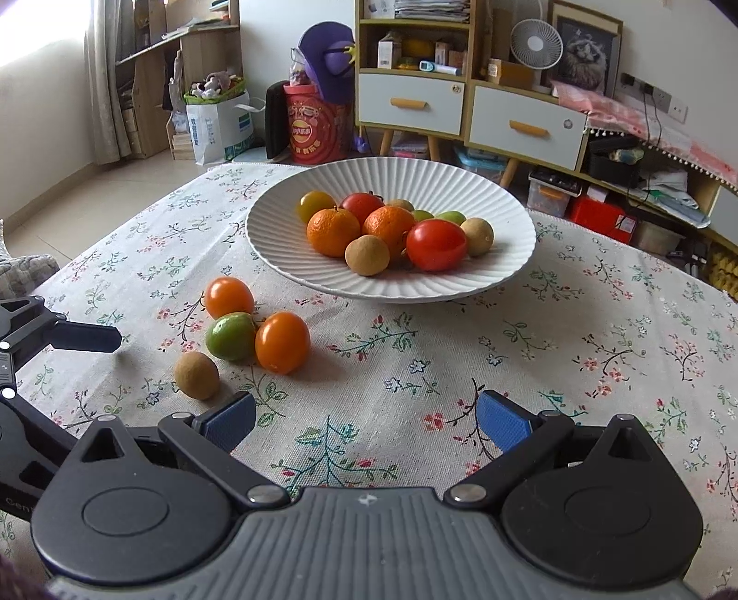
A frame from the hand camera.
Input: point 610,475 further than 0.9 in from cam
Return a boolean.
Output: true
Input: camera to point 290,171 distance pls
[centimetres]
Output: Around 39.1 cm.
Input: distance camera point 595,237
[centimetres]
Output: Around 29.3 cm.
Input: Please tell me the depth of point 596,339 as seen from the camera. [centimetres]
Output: Around 20.1 cm.
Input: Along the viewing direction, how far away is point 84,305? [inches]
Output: About 8.8 in.
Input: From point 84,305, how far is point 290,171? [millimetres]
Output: That's roughly 281 mm.
